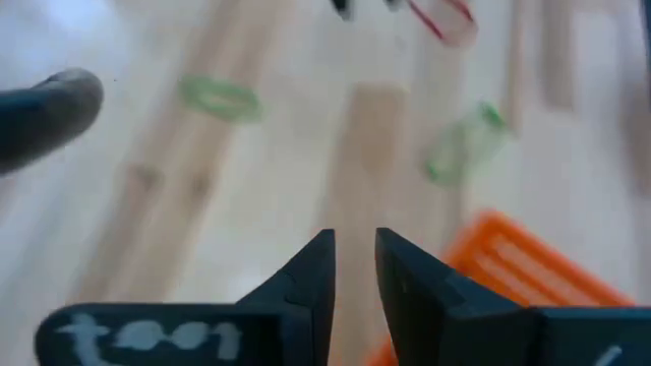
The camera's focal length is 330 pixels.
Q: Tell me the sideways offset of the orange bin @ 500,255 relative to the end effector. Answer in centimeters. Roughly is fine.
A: Right by 9 cm.
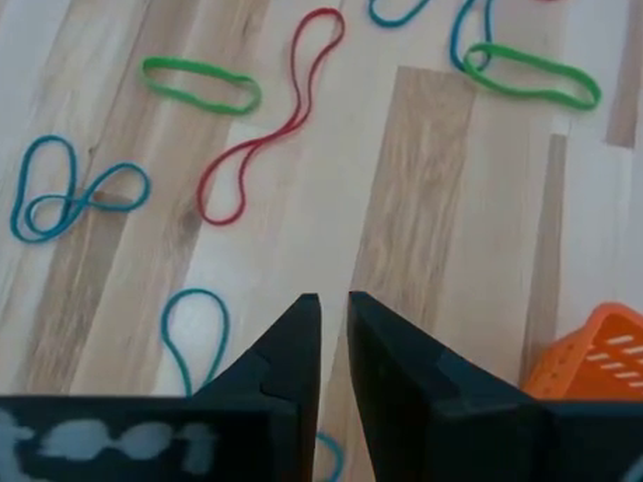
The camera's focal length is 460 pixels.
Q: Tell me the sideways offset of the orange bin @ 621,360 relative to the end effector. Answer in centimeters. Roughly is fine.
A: Right by 13 cm.
